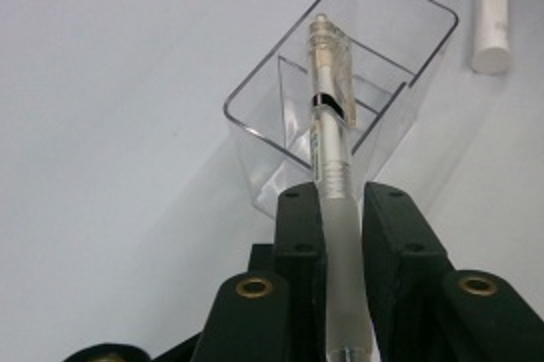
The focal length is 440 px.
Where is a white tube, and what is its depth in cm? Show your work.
Pixel: (491, 45)
Endpoints: (475, 37), (507, 37)
Span in the image = 507 - 475 = 32 px
Real span ≈ 2.1 cm
Distance = focal length · real span / span in the image = 440 · 2.1 / 32 = 28.9 cm
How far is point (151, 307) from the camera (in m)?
0.269
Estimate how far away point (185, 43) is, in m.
0.333
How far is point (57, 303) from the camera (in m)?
0.270
